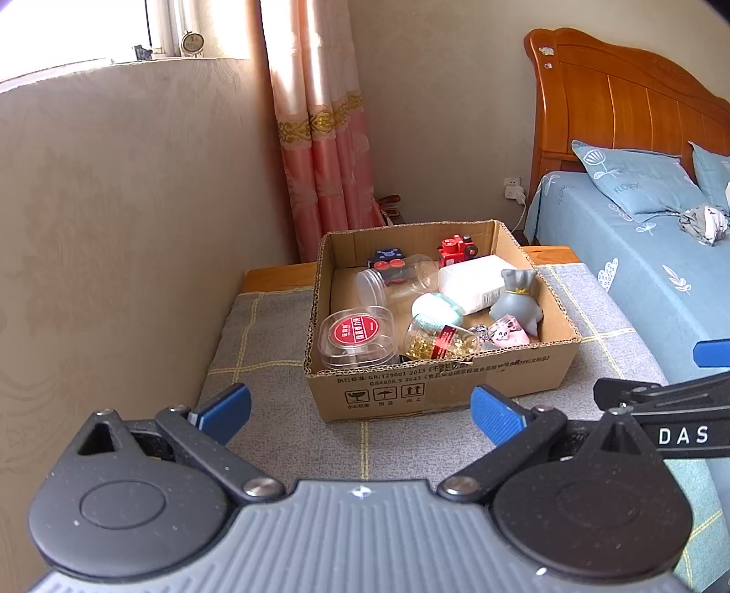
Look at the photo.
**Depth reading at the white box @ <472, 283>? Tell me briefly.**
I'd estimate 0.375 m.

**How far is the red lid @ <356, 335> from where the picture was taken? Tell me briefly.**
It's 0.315 m away.

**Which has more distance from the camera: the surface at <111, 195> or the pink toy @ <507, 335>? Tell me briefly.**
The pink toy @ <507, 335> is more distant.

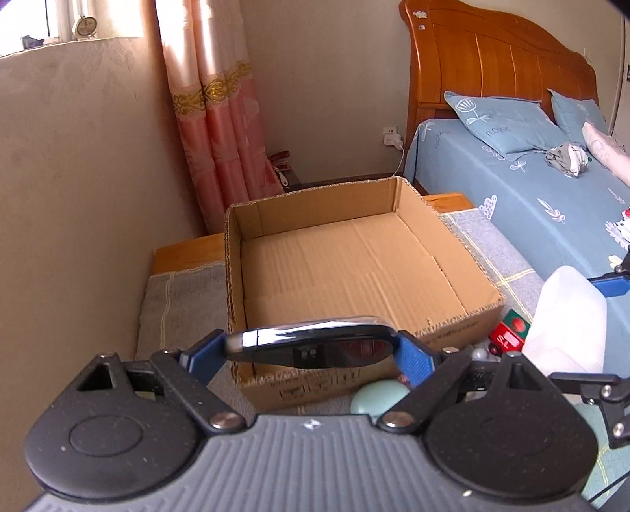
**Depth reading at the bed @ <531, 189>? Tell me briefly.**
I'd estimate 0.719 m.

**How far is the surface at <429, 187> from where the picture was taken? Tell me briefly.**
It's 1.179 m away.

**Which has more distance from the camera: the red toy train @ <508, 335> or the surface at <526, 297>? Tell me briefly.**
The surface at <526, 297> is more distant.

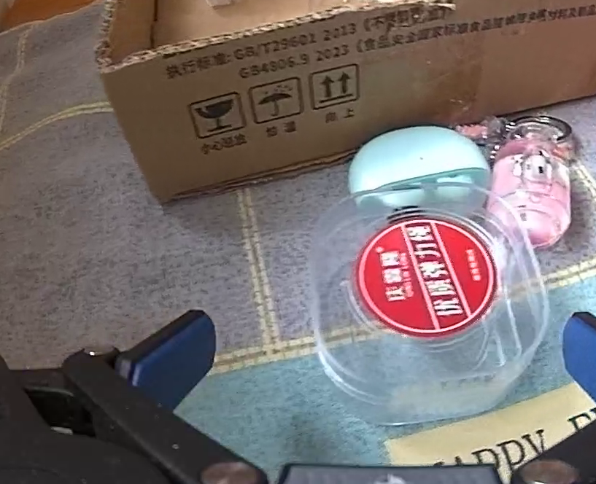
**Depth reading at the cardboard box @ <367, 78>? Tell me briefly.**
I'd estimate 0.212 m.

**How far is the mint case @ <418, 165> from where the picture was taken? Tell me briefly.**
It's 0.215 m away.

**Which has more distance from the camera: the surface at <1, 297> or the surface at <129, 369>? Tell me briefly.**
The surface at <1, 297> is more distant.

